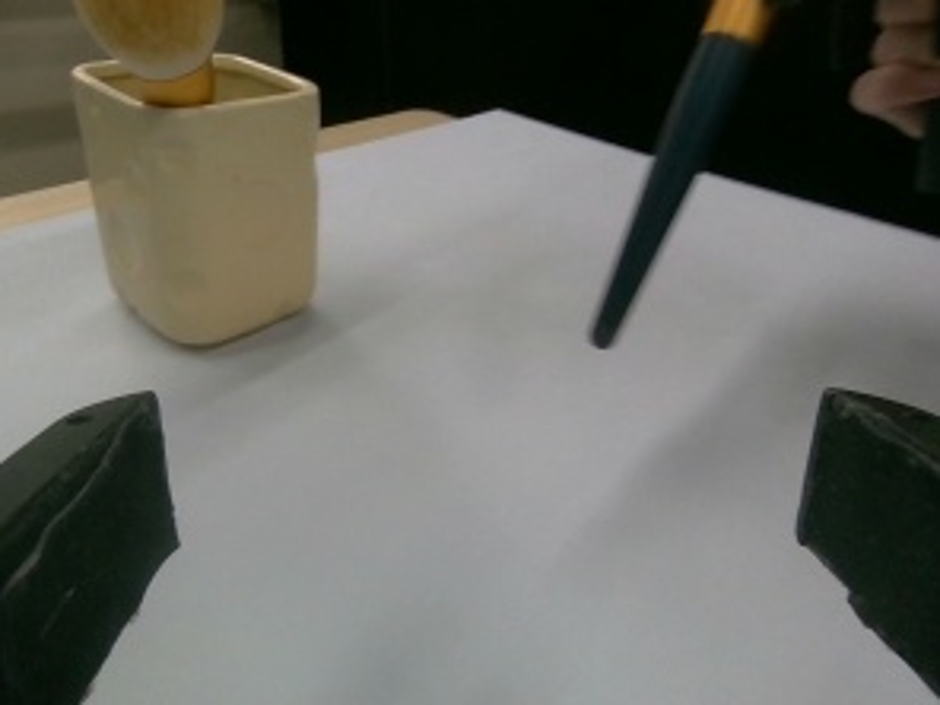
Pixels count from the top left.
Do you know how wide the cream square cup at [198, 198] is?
3.7 inches

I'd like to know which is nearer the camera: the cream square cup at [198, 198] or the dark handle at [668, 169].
The dark handle

